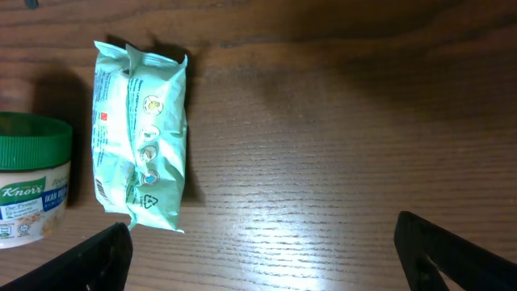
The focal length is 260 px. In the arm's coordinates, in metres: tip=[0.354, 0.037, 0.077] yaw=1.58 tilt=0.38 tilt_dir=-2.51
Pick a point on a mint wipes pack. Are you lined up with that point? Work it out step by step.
Mint wipes pack: pixel (139, 120)
Going straight down, the gripper lands at: (285, 179)
Offset right in the picture ≈ -0.091 m
Offset up in the picture ≈ 0.041 m
Picture right, in the arm's axes = (cos(yaw), sin(yaw)) = (cos(1.58), sin(1.58)) = (-0.009, 1.000)
Picture up, in the arm's axes = (-sin(yaw), cos(yaw)) = (-1.000, -0.009)
Move = offset right × picture right + offset up × picture up = -0.091 × (-0.009, 1.000) + 0.041 × (-1.000, -0.009) = (-0.040, -0.091) m
New position = tip + move = (0.354, 0.037) + (-0.040, -0.091) = (0.314, -0.054) m
Distance to move = √((-0.040)² + (-0.091)²) = 0.099 m
Lined up (within 0.02 m)? 0.099 ≥ 0.02, so no
